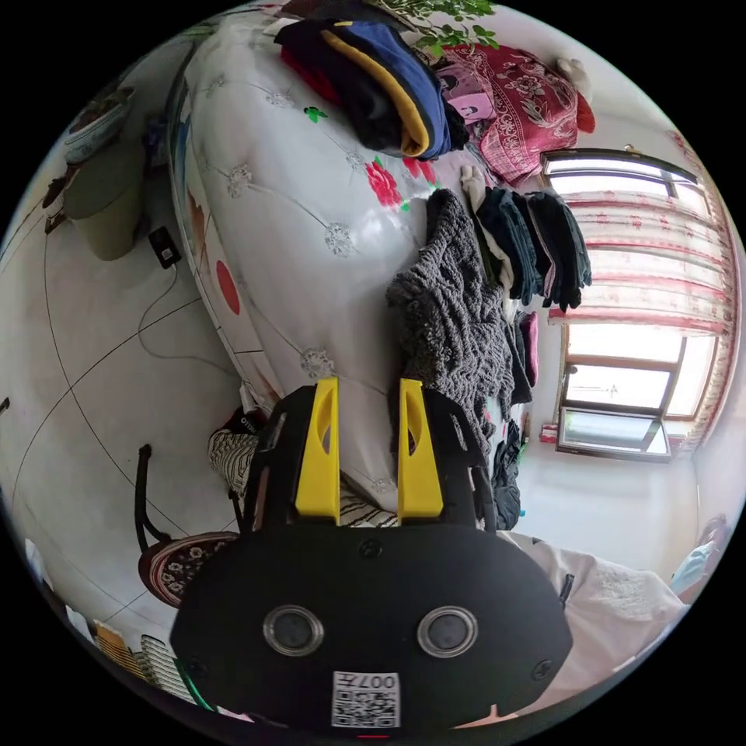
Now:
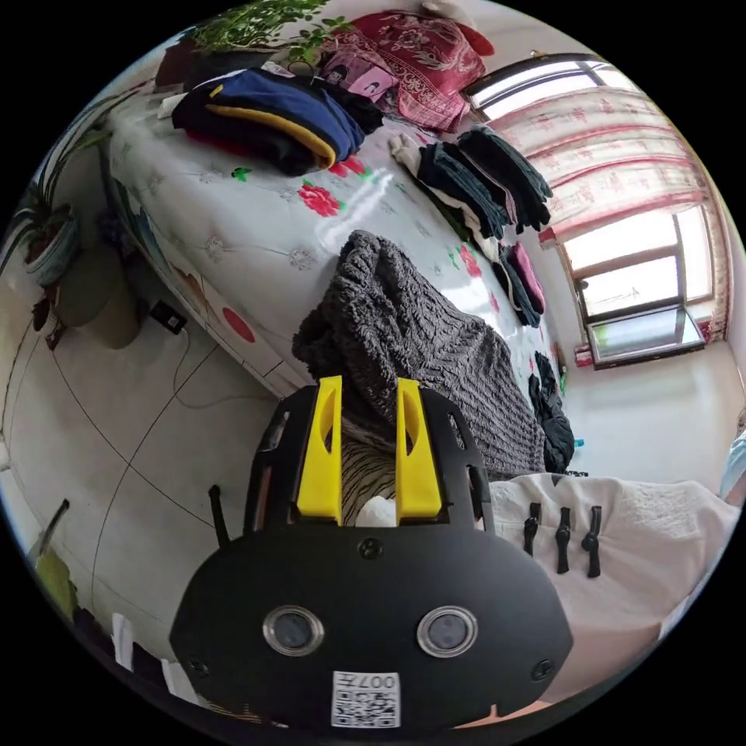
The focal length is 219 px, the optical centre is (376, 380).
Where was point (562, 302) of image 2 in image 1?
[547, 379]
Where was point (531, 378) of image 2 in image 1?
[500, 443]
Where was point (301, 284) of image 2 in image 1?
[322, 272]
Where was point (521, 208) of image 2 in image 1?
[557, 284]
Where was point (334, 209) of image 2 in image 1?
[395, 203]
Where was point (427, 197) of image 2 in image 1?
[477, 236]
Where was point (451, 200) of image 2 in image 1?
[496, 249]
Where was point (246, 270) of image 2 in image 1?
[265, 223]
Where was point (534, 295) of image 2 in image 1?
[531, 366]
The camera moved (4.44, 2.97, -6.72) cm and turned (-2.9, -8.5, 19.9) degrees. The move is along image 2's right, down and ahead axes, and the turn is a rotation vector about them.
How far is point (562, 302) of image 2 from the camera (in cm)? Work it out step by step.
Match in image 1: (547, 379)
Lens distortion: too large to triangulate
Depth: about 170.5 cm
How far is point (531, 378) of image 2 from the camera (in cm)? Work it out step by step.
Match in image 1: (500, 443)
Lens distortion: too large to triangulate
Depth: about 93.1 cm
